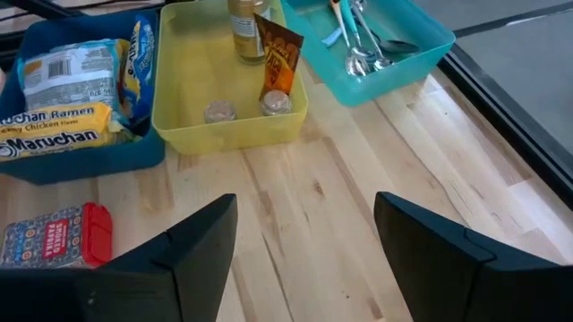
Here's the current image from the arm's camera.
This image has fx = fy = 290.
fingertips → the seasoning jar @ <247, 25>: 37.3 centimetres.
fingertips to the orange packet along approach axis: 27.9 centimetres.
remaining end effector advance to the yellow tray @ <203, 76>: 38.7 centimetres.
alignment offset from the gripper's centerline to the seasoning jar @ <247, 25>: Left by 6.5 centimetres, up by 8.8 centimetres.
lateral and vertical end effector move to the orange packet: Left by 1.5 centimetres, up by 6.5 centimetres.
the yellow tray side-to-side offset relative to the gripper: Left by 14.2 centimetres.
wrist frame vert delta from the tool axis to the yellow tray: Up by 1.5 centimetres.
